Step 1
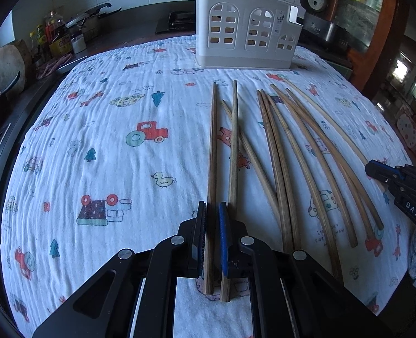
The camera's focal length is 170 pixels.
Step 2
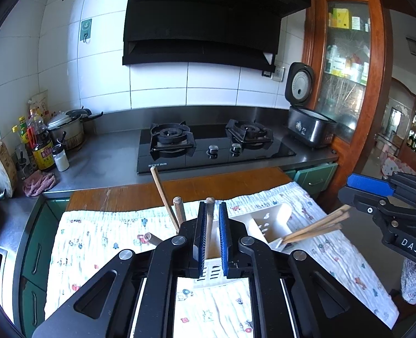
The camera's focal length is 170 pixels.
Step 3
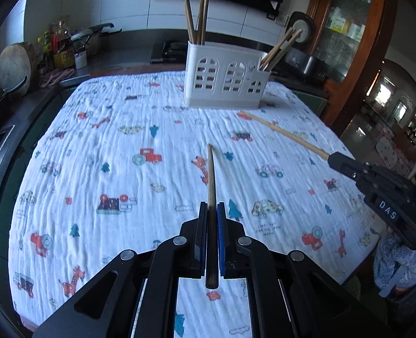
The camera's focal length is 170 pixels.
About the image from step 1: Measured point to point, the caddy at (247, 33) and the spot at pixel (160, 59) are 18 cm apart.
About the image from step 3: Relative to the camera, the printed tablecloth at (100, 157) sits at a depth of 24 cm.
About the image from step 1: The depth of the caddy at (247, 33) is 20 cm.
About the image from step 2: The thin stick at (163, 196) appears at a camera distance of 20 cm.
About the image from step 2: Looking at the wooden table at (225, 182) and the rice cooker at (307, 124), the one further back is the rice cooker.
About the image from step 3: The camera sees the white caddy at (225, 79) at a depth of 32 cm.
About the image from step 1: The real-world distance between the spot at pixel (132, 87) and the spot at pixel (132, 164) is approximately 14 cm.
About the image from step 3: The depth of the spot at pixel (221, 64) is 29 cm.
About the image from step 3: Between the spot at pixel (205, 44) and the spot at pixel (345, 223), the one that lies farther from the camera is the spot at pixel (205, 44).
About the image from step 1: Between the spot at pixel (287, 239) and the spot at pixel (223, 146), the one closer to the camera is the spot at pixel (287, 239).
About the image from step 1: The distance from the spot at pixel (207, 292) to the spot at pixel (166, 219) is 6 cm.
